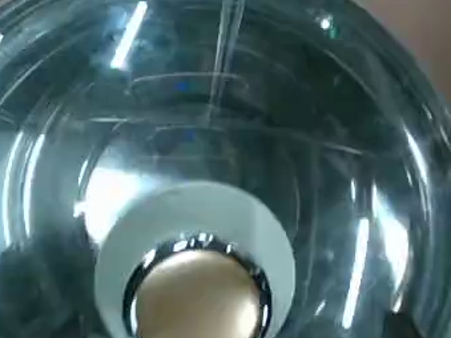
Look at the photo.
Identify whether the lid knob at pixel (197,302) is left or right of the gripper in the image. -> left
